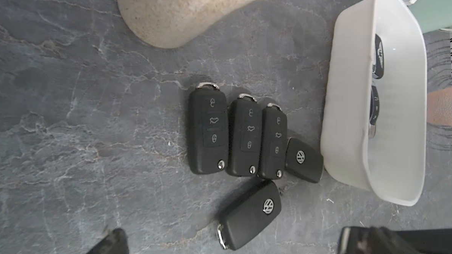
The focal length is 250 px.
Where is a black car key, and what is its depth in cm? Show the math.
Location: (254, 209)
Edges: (219, 239), (278, 192)
Span in the image = sqrt((278 - 219)^2 + (239 - 192)^2) = 75 px
Actual span ≈ 6.7 cm
Depth = focal length * actual span / span in the image = 250 * 6.7 / 75 = 22.3 cm
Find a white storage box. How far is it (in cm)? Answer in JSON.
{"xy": [380, 164], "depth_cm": 38.5}
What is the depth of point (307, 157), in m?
0.273
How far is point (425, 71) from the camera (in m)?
0.377
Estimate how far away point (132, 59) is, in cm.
18.6
